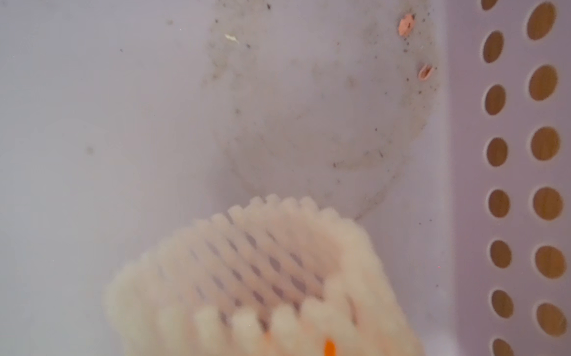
Of the spot at x=561, y=2 and the spot at x=482, y=20, which one is farther from the camera? Reply in plain English. Answer: The spot at x=482, y=20 sits farther back.
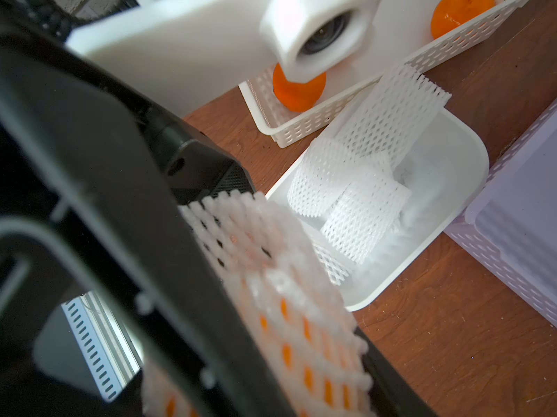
Of the spot at x=89, y=304 and the spot at x=448, y=116, which one is farther from the camera? Reply in plain English. Answer: The spot at x=89, y=304 sits farther back.
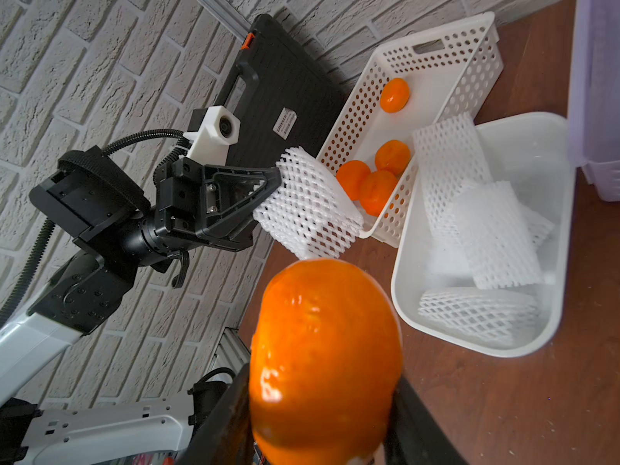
Of the spot at x=279, y=329 and the spot at x=29, y=211, which one is farther from the camera? Reply in plain English. Answer: The spot at x=29, y=211 sits farther back.
